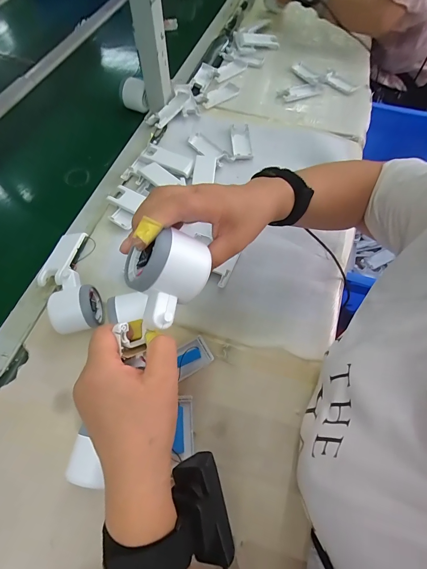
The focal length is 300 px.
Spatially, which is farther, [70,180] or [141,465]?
[70,180]

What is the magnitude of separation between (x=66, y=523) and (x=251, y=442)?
0.217 m

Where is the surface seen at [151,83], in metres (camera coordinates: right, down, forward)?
(-0.120, -0.386, 0.582)

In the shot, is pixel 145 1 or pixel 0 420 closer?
pixel 0 420

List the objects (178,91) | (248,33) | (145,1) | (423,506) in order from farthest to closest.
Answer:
(248,33) → (178,91) → (145,1) → (423,506)

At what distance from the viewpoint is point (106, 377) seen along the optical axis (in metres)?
0.205

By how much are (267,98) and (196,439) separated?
2.218 ft

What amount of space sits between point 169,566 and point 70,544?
0.203 meters

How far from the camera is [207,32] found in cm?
71.2

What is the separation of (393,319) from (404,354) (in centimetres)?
3.7

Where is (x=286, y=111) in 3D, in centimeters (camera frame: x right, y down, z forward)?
(15.6, -36.8, 64.4)

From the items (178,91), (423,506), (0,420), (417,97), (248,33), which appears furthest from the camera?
(417,97)

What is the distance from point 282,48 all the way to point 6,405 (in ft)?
3.010

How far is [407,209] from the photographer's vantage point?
29.9 cm

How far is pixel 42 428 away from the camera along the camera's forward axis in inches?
14.09

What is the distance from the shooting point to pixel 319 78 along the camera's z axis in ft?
2.252

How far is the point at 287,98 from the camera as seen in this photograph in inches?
25.70

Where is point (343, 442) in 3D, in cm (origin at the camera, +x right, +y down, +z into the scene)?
(10.2, 12.5, 23.9)

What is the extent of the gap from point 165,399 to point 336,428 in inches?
5.87

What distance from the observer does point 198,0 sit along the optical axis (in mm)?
868

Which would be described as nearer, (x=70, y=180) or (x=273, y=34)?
(x=70, y=180)

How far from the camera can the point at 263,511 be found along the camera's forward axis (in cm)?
33.0

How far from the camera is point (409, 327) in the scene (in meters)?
0.256
